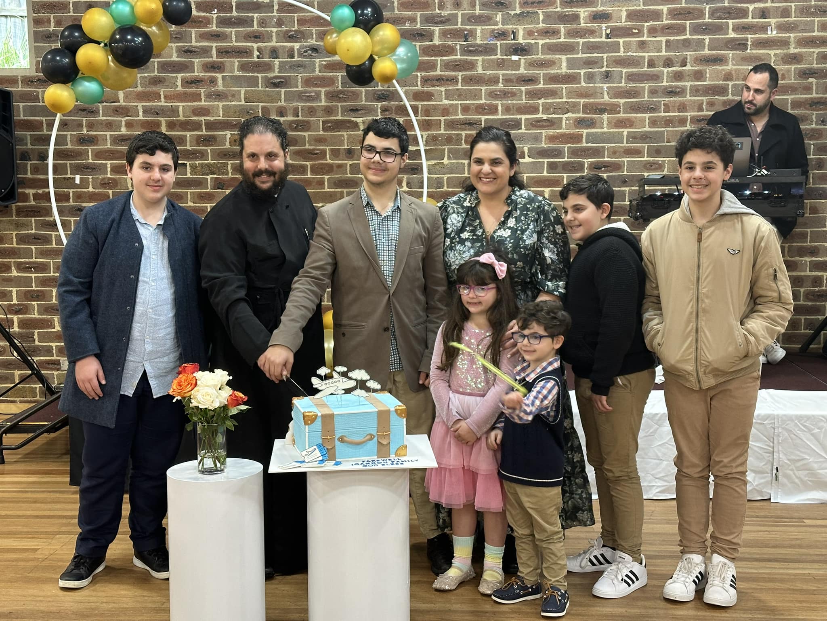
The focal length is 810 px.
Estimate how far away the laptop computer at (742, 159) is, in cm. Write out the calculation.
Opposite edges: (742, 137), (740, 177)
Real size ≈ 21.3 cm
Size in the image = sqrt((742 - 740)^2 + (177 - 137)^2) = 40 px
Distance = focal length * real size / size in the image = 810 * 21.3 / 40 = 431.3 cm
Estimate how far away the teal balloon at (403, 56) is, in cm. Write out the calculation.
Opposite edges: (402, 38), (402, 78)
Real size ≈ 22.8 cm
Size in the image = 78 - 38 = 40 px
Distance = focal length * real size / size in the image = 810 * 22.8 / 40 = 461.7 cm
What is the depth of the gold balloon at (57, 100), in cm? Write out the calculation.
Opposite edges: (43, 98), (75, 98)
Real size ≈ 17.3 cm
Size in the image = 75 - 43 = 32 px
Distance = focal length * real size / size in the image = 810 * 17.3 / 32 = 437.9 cm
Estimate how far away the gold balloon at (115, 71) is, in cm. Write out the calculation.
Opposite edges: (104, 70), (133, 85)
Real size ≈ 17.6 cm
Size in the image = sqrt((133 - 104)^2 + (85 - 70)^2) = 33 px
Distance = focal length * real size / size in the image = 810 * 17.6 / 33 = 432.0 cm
